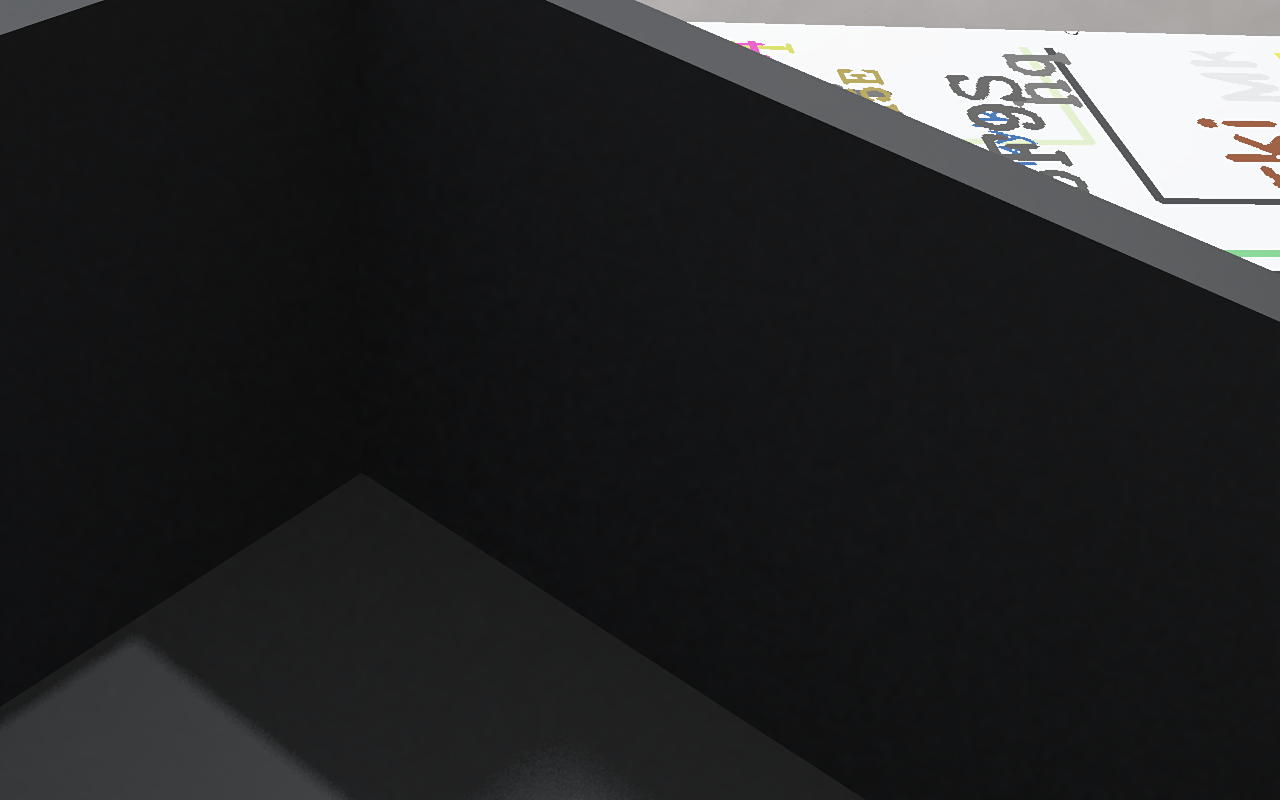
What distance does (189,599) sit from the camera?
297mm

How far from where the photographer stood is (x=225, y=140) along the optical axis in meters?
0.256

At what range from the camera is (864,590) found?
0.830ft

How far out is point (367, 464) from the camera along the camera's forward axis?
0.326 m

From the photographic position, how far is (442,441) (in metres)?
0.306

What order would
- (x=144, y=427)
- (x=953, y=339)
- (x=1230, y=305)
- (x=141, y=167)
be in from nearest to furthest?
(x=1230, y=305), (x=953, y=339), (x=141, y=167), (x=144, y=427)

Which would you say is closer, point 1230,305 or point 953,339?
point 1230,305

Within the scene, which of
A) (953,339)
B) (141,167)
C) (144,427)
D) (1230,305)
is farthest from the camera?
(144,427)

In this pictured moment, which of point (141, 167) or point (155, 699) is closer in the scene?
point (141, 167)

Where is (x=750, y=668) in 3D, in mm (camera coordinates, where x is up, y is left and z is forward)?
(-46, -19, 279)

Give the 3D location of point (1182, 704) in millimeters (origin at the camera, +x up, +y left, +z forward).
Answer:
(-42, -75, 224)

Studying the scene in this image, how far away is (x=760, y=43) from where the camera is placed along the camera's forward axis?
50.9 centimetres

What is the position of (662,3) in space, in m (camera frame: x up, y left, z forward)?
(0.174, -0.010, 0.711)

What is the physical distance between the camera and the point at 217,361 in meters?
0.278

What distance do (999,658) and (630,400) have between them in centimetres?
7.2

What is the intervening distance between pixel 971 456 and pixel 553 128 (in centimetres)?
8.1

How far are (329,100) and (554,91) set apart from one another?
0.153 feet

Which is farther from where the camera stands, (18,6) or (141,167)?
(141,167)

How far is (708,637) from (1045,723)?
0.210 ft

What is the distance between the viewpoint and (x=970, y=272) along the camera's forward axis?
0.214 meters

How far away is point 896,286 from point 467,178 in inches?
3.20

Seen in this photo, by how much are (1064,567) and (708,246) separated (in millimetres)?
69

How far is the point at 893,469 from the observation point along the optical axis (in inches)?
9.36
